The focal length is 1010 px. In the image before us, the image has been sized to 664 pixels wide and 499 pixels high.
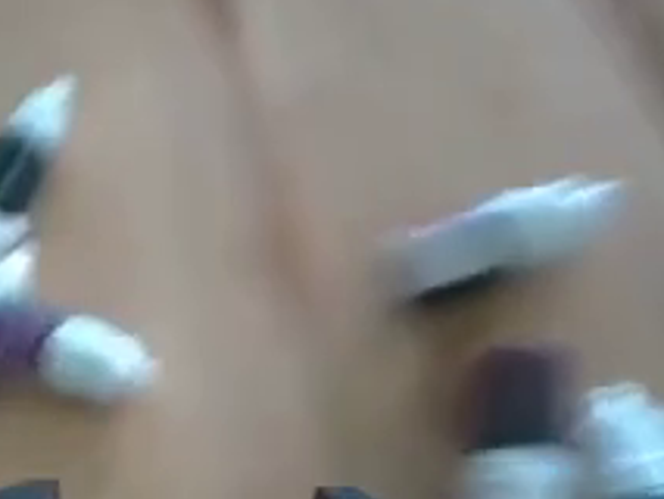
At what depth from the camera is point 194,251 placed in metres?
0.272

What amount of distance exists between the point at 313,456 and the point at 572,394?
5.5 cm

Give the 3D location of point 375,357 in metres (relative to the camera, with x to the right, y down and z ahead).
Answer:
(0.009, 0.025, 0.241)

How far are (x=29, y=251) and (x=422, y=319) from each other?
0.111 metres

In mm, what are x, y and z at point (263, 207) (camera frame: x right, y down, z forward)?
(-19, -11, 275)

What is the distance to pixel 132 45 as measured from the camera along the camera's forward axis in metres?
0.328

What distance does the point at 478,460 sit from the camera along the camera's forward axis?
0.206 metres

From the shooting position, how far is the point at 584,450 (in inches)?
8.13

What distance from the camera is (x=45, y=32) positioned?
0.344 m

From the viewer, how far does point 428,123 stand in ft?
0.914

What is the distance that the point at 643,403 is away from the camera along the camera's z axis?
0.686ft

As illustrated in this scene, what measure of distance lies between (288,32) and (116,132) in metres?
0.059

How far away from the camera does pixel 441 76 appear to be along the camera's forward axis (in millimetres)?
287

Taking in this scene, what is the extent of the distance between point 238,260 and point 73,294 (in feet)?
0.156

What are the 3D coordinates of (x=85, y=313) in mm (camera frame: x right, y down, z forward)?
(-66, 17, 267)

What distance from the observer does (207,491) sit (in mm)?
229

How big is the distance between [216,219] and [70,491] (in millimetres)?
84
